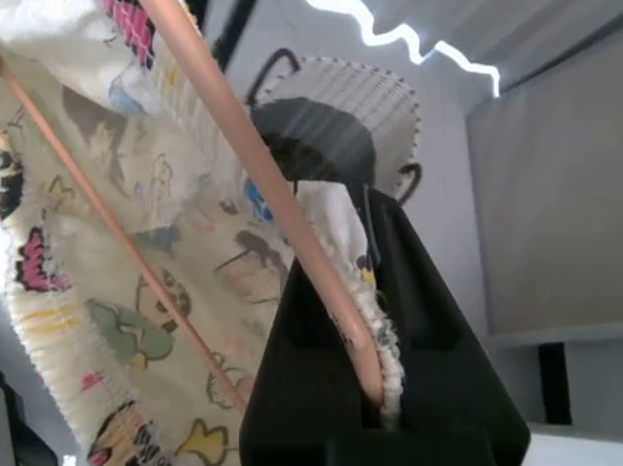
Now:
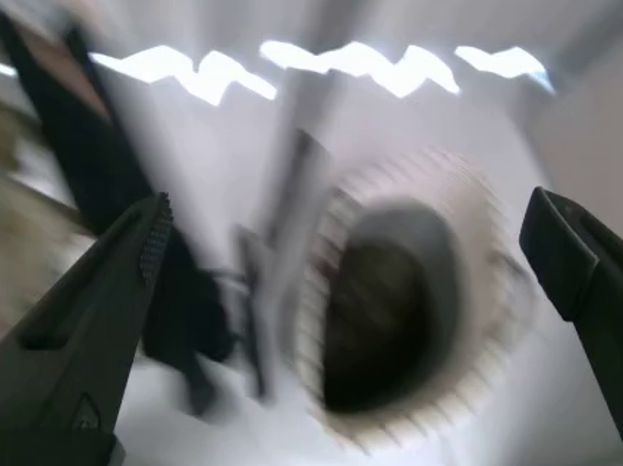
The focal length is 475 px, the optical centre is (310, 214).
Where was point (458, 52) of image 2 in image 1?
[437, 45]
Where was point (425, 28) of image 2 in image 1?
[416, 3]
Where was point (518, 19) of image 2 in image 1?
[495, 30]
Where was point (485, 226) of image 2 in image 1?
[405, 143]
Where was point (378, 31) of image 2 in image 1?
out of view
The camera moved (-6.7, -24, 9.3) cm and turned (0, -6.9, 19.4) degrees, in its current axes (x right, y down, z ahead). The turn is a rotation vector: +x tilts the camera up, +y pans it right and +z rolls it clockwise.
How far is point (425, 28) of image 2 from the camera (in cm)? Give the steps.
In image 1: (416, 3)
Lens distortion: small
With the camera's turn undone = (416, 3) rotated by (0, 6.9, -19.4) degrees = (397, -36)
Parallax in y = -36 - 28 = -64 px
Pixels from centre = -36 - 214 = -250 px
Depth = (focal length × move down - pixels from centre × move ahead) / parallax = (475 × (-24) - (-250) × 9.3) / (-64) = (-11400 - (-2325)) / (-64) = -9075 / (-64) = 141.8 cm
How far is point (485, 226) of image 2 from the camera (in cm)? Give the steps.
In image 1: (405, 143)
Lens distortion: small
With the camera's turn undone = (405, 143) rotated by (0, 6.9, -19.4) degrees = (435, 103)
Parallax in y = 103 - 226 = -123 px
Pixels from centre = 103 - 214 = -111 px
Depth = (focal length × move down - pixels from centre × move ahead) / parallax = (475 × (-24) - (-111) × 9.3) / (-123) = (-11400 - (-1032.3)) / (-123) = -10367.7 / (-123) = 84.3 cm
